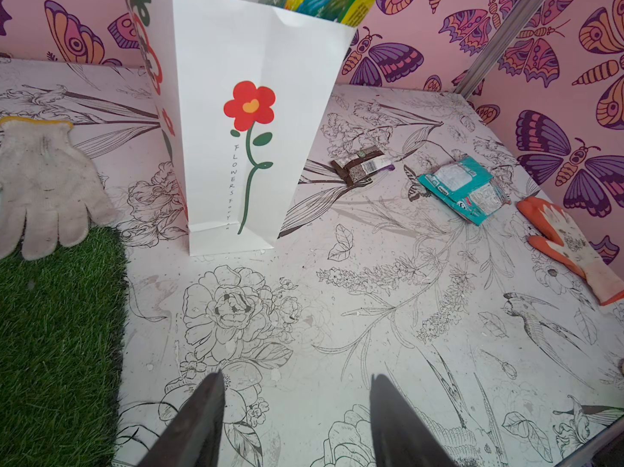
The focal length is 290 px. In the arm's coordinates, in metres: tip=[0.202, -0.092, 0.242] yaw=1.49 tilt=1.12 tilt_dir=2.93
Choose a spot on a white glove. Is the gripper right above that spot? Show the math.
White glove: at (34, 188)
Spot straight below the gripper: (229, 434)
Offset right in the picture ~ -0.258 m
Offset up in the picture ~ 0.224 m
Picture right, in the arm's axes = (cos(yaw), sin(yaw)) = (cos(1.49), sin(1.49)) = (0.081, 0.997)
Picture up, in the arm's axes = (-sin(yaw), cos(yaw)) = (-0.997, 0.081)
Move = offset right * picture right + offset up * picture up = -0.258 * (0.081, 0.997) + 0.224 * (-0.997, 0.081) = (-0.244, -0.239) m
Target = tip + move = (0.202, -0.092) + (-0.244, -0.239) = (-0.042, -0.331) m
Length of the move = sqrt((-0.244)**2 + (-0.239)**2) = 0.342 m
Lined up (within 0.02 m)? 0.342 >= 0.02, so no
